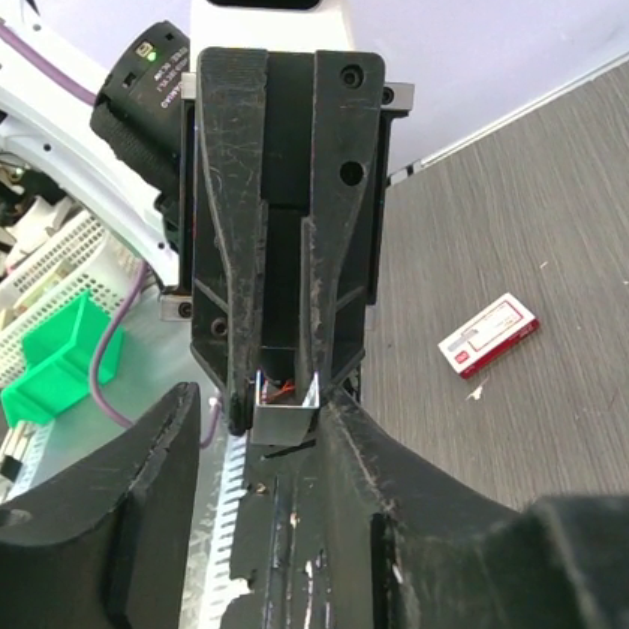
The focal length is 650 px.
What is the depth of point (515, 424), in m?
0.43
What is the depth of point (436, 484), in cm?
8.6
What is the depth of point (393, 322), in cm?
57.7
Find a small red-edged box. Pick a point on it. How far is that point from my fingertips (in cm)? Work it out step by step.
Where the fingertips would meet: pixel (254, 393), depth ≈ 14.9 cm
Small red-edged box: pixel (497, 328), depth ≈ 48.0 cm
Forward = object depth - fingertip depth = 48.0 - 14.9 = 33.1 cm
Right of the fingertips ≈ 17.4 cm
Down from the fingertips ≈ -0.8 cm
Distance = sqrt(forward^2 + right^2 + down^2) = sqrt(33.1^2 + 17.4^2 + (-0.8)^2) = 37.4 cm
